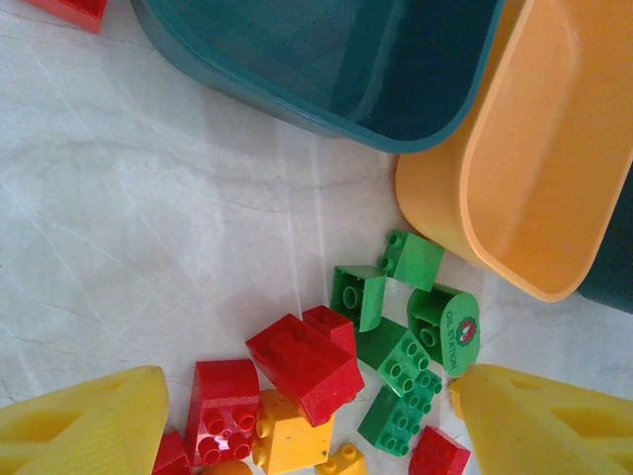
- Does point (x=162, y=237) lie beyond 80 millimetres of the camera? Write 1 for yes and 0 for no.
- 1
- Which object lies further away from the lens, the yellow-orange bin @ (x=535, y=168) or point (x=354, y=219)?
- the yellow-orange bin @ (x=535, y=168)
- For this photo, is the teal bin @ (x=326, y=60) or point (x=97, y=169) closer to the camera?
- point (x=97, y=169)
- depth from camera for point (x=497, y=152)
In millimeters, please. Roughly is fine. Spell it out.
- three hundred millimetres
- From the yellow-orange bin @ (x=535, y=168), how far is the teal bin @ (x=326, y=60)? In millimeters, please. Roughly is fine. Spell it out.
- two hundred eleven millimetres
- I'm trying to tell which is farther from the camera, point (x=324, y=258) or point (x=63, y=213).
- point (x=324, y=258)
